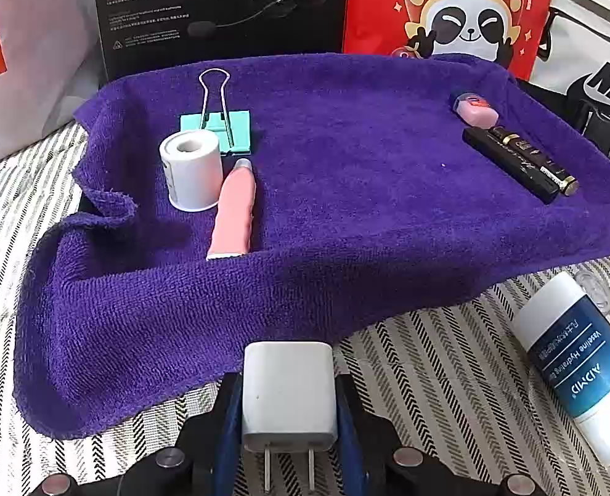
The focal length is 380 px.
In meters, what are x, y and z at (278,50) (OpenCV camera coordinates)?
(-0.021, -0.175, 0.299)

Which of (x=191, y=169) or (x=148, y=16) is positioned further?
(x=148, y=16)

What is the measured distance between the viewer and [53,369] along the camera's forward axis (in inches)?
4.06

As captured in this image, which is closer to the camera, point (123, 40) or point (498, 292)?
point (498, 292)

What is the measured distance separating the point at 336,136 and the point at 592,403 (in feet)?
0.669

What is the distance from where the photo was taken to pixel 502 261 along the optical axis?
14.4cm

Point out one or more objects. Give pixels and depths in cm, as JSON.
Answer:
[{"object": "purple towel", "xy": [355, 208], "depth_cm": 18.5}, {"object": "white charger", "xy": [289, 393], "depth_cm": 9.9}]

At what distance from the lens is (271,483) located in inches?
3.89

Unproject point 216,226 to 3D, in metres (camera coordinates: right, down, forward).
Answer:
(-0.036, -0.009, 0.153)

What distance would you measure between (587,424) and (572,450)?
0.016 meters

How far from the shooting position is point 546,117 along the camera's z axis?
0.841 ft

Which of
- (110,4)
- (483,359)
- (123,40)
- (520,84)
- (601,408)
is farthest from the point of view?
(520,84)

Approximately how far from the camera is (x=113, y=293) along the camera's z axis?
102mm

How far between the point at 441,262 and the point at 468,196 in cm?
9.3

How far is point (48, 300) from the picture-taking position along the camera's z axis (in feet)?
0.351

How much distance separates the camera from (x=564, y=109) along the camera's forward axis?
0.333 m

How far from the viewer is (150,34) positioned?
0.255m

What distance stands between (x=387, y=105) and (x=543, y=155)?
0.127 m
